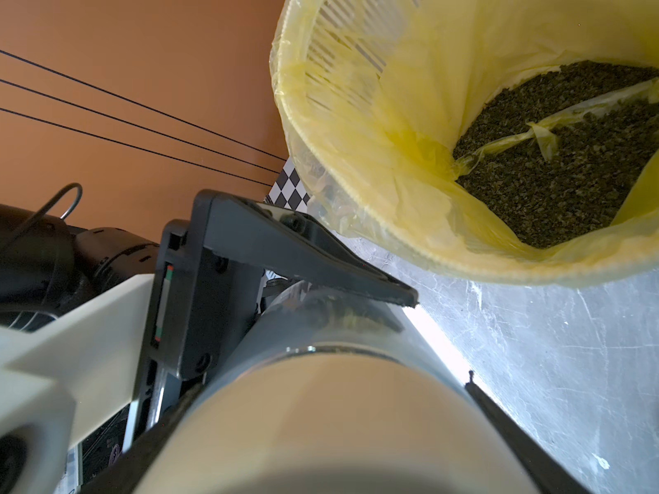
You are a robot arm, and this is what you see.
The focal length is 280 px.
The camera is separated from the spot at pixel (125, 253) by 6.6 inches.
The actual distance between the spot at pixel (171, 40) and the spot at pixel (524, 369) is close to 26.5 inches.
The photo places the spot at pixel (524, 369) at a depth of 13.0 inches.
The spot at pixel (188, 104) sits 20.1 inches from the camera.
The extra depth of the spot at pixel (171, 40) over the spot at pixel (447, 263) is 13.4 inches.
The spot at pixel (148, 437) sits 2.8 inches from the camera.
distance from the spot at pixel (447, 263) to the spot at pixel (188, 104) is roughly 22.3 inches
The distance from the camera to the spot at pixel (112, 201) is 21.2 inches.
